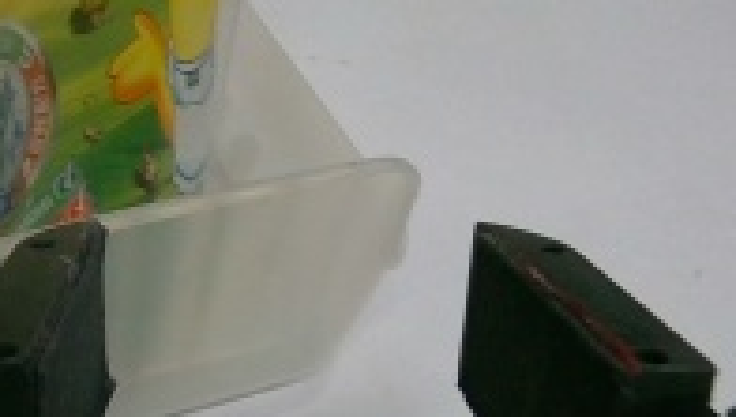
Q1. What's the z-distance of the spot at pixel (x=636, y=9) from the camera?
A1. around 440 millimetres

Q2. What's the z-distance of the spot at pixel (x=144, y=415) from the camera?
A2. around 202 millimetres

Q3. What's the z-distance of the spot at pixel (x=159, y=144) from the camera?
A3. around 200 millimetres

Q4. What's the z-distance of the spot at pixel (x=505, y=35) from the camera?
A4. around 394 millimetres

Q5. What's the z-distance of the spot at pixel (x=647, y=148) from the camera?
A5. around 356 millimetres

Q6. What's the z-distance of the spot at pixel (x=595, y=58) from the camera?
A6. around 398 millimetres

